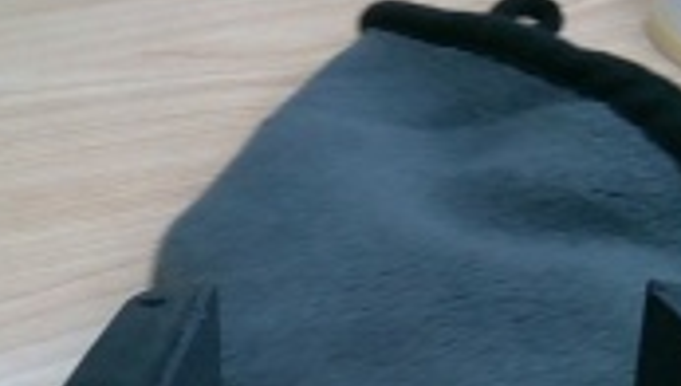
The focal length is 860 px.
Question: Who's farther from the camera here, the surface at (123, 285) or the surface at (505, 360)?
(A) the surface at (123, 285)
(B) the surface at (505, 360)
Answer: A

Question: Estimate depth: the cloth located at (438, 336).
(A) 5.8 inches
(B) 3.1 inches
(C) 10.9 inches
(D) 20.6 inches
Answer: A

Question: From this vantage point, how far off is the surface at (92, 76)?
(A) 23.9 inches
(B) 11.8 inches
Answer: B

Question: Quick one: depth of the surface at (139, 72)?
(A) 125.0 inches
(B) 11.9 inches
(C) 57.1 inches
(D) 26.1 inches
Answer: B

Question: What's the depth to the surface at (257, 68)?
(A) 12.2 inches
(B) 25.3 inches
Answer: A

Question: Could you estimate how far the surface at (604, 198) is from the camera?
(A) 6.5 inches
(B) 10.1 inches
Answer: A

Question: distance from camera to the surface at (667, 139)?
(A) 3.0 inches
(B) 6.6 inches
Answer: B

Question: How far is the cloth located at (438, 336) away from the surface at (604, 198)?
(A) 1.8 inches
(B) 0.9 inches
(C) 0.4 inches
Answer: A

